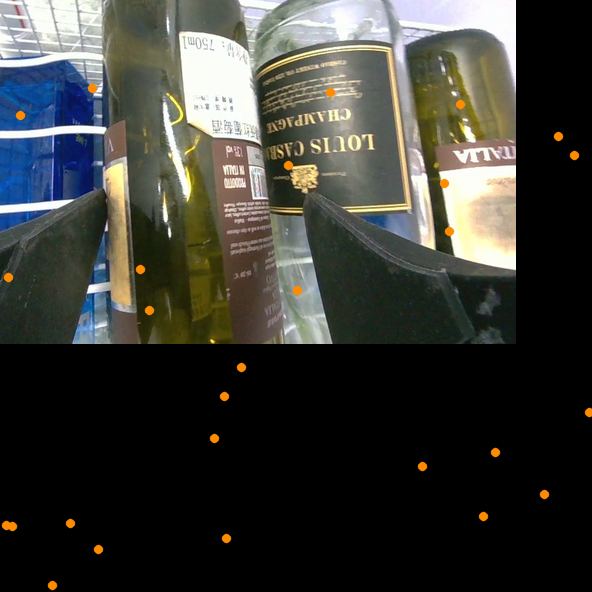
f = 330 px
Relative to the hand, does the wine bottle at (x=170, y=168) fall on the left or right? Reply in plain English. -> Left, I think.
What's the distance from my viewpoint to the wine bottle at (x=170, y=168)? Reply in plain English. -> Looks like 4.8 in.
